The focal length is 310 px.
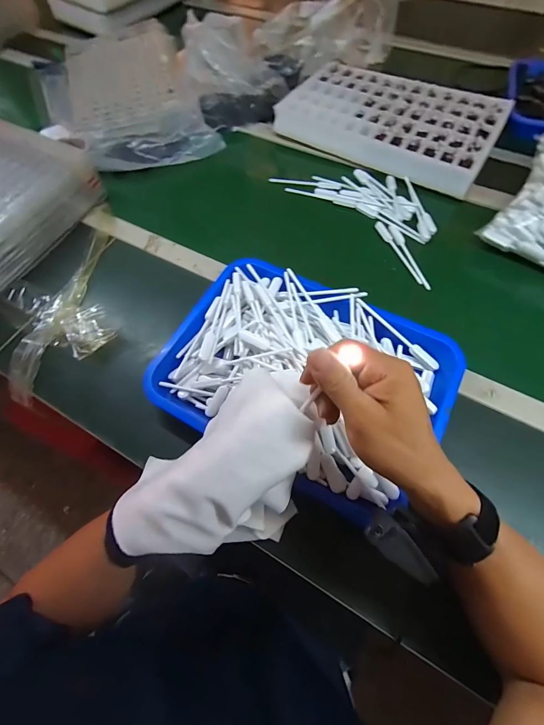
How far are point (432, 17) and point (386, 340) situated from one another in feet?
6.528

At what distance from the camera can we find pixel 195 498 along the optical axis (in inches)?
10.37

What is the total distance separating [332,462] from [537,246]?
1.551 ft

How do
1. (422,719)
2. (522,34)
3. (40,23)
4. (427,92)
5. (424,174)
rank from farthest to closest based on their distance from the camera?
(522,34)
(40,23)
(427,92)
(424,174)
(422,719)

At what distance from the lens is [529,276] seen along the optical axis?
0.543 m

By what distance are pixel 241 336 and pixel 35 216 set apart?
17.55 inches

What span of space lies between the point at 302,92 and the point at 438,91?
289 millimetres

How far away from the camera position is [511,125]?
2.088 ft

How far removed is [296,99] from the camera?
2.176 feet

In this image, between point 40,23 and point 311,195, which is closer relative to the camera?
point 311,195

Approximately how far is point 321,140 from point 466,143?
273mm

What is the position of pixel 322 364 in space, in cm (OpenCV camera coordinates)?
(3.9, 0.2, 24.3)

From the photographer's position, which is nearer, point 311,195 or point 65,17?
point 311,195

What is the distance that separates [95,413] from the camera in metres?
0.466

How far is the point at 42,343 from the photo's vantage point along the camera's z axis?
475mm

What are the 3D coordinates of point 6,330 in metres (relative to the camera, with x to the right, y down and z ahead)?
(-0.422, -0.051, 0.500)

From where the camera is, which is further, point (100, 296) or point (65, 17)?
point (65, 17)

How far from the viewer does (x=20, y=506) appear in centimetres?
105.0

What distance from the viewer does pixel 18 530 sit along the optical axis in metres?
1.011

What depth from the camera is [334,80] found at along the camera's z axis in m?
0.711

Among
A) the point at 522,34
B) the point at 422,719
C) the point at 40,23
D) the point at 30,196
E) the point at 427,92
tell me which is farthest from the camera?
the point at 522,34

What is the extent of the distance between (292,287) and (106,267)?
342mm

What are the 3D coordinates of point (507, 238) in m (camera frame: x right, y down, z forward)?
(0.378, -0.199, 0.506)
